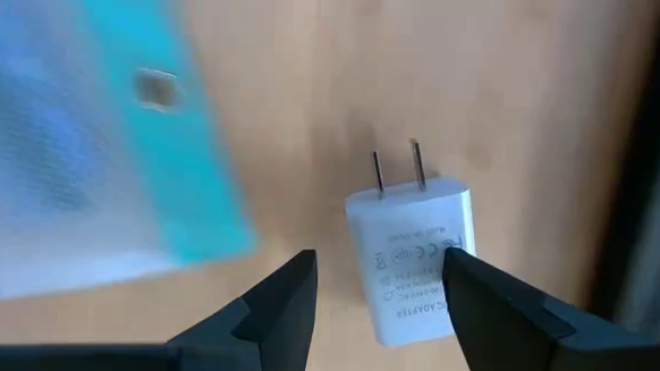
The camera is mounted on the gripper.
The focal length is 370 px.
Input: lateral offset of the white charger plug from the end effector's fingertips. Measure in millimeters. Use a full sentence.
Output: Lining my fingers up with the white charger plug takes a sideways move of 9 mm to the right.
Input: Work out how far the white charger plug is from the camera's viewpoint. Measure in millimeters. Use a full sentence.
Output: From where the picture was taken, the white charger plug is about 107 mm away.
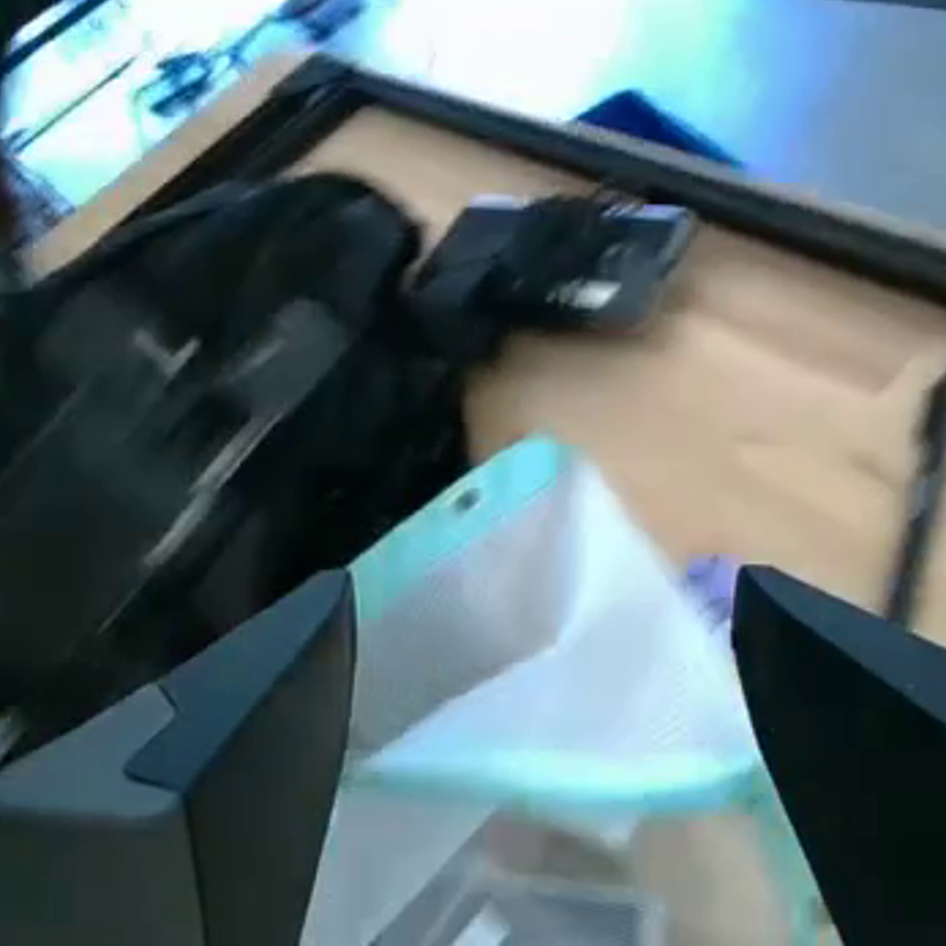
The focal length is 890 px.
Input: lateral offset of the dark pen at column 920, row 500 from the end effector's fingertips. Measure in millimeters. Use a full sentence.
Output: Lining my fingers up with the dark pen at column 920, row 500 takes a sideways move of 168 mm to the right.
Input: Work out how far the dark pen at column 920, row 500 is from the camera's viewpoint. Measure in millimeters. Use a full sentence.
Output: From where the picture was taken, the dark pen at column 920, row 500 is about 350 mm away.
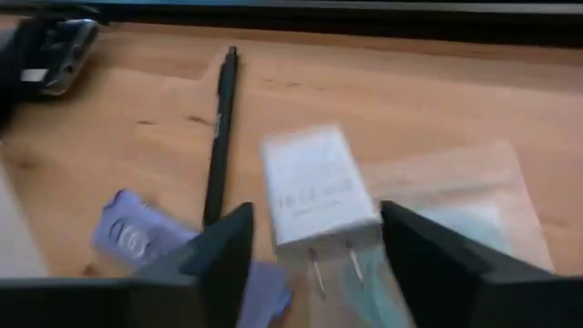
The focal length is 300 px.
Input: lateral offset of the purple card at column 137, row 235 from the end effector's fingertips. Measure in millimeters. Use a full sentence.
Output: Lining my fingers up with the purple card at column 137, row 235 takes a sideways move of 102 mm to the left.
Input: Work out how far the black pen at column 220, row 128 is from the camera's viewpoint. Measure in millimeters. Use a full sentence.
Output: From where the picture was taken, the black pen at column 220, row 128 is about 195 mm away.
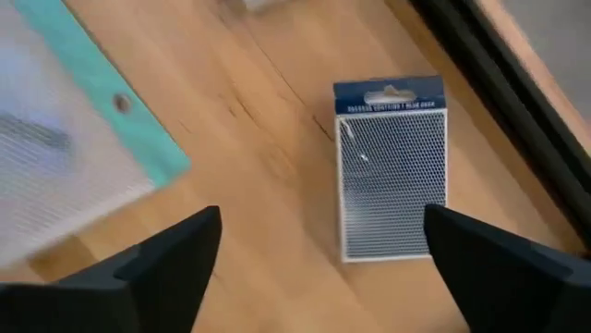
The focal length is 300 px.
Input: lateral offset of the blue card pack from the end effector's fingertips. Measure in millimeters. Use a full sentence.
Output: Lining my fingers up with the blue card pack takes a sideways move of 44 mm to the right.
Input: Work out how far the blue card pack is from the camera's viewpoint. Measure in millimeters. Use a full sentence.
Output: From where the picture was taken, the blue card pack is about 172 mm away.
